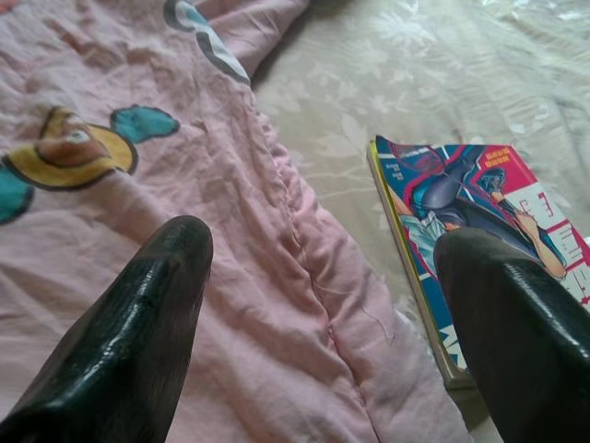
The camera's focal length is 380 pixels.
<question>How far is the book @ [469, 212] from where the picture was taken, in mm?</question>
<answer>The book @ [469, 212] sits about 274 mm away.</answer>
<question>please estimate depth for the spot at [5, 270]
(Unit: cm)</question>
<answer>Depth: 16.7 cm.</answer>
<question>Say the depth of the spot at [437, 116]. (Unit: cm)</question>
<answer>Depth: 37.0 cm.</answer>
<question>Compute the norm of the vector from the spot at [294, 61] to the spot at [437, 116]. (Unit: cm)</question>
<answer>Around 15.9 cm.</answer>
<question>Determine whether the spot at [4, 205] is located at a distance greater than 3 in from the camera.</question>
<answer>yep</answer>
